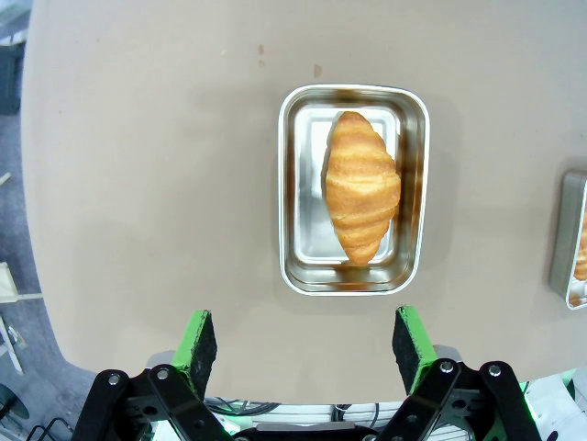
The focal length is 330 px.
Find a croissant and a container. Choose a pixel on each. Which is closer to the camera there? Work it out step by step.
Croissant: pixel (361, 176), depth ≈ 28.0 cm
Container: pixel (316, 268), depth ≈ 35.0 cm
Depths: 28.0 < 35.0
Closer to the camera: croissant
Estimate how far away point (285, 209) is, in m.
0.306
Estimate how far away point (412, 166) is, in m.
0.292
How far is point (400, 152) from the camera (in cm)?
30.7
